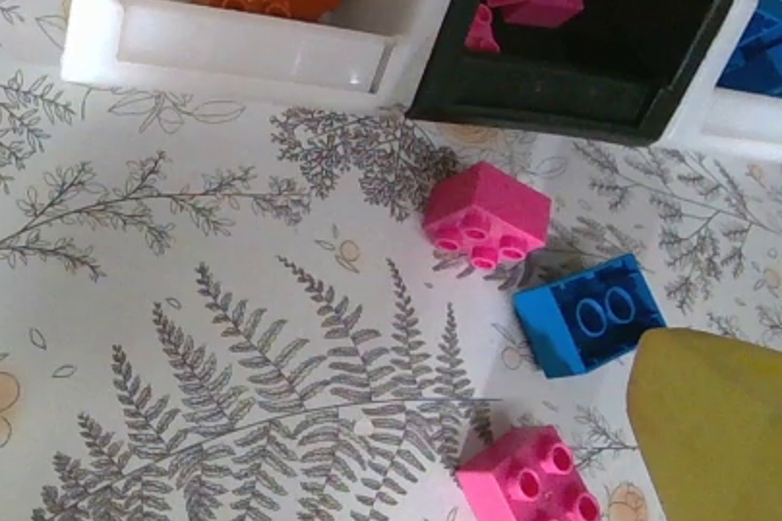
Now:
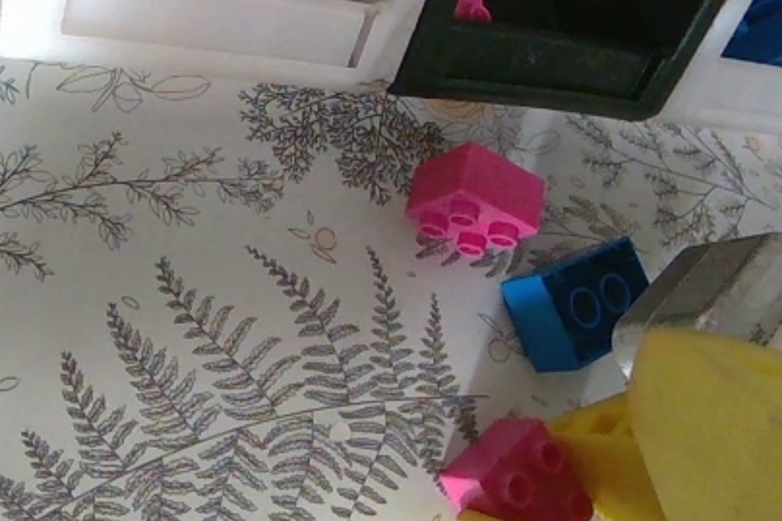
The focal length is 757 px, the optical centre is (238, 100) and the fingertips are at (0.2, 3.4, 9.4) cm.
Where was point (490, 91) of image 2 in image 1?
[499, 116]
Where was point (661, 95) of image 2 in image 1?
[660, 122]
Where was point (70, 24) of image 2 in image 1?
[125, 52]
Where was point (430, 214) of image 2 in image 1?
[445, 228]
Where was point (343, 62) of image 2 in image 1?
[364, 89]
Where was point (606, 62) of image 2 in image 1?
[608, 91]
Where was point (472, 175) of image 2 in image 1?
[483, 191]
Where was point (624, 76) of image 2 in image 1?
[625, 104]
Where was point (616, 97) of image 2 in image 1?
[617, 124]
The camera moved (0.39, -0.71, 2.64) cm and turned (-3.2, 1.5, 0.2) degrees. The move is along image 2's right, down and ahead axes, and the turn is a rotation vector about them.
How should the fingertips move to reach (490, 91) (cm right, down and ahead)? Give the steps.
Match in image 1: (499, 116)
Lens distortion: small, but the parallax is too slight for a reliable depth
Depth ≈ 25.4 cm
Right of the camera = (x - centre x) × depth / focal length = (490 - 238) × 25.4 / 757 = 8.5 cm
Down from the camera = (y - centre y) × depth / focal length = (91 - 100) × 25.4 / 757 = -0.3 cm
From the fingertips = (right, down, depth) - fingertips = (8.5, -0.3, 25.4) - (0.2, 3.4, 9.4) = (8.3, -3.7, 16.0) cm
Between the fingers? no
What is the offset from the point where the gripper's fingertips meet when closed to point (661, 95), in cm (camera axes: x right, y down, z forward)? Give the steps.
Match in image 1: (660, 122)
Lens distortion: small
Corrected for the turn = (660, 122) rotated by (3.2, -1.5, -0.2) degrees = (634, 78)
Parallax in x = 634 - 661 = -27 px
Pixels from centre = 634 - 238 = 396 px
Depth = (focal length × move right - pixels from centre × move ahead) / parallax = (757 × 0.39 - 396 × 2.64) / (-27) = (295.23 - 1045.44) / (-27) = -750.21 / (-27) = 27.8 cm
Right of the camera ≈ 15.7 cm
Down from the camera ≈ -0.2 cm
From the fingertips = (right, down, depth) - fingertips = (15.7, -0.2, 27.8) - (0.2, 3.4, 9.4) = (15.5, -3.6, 18.4) cm
Between the fingers? no
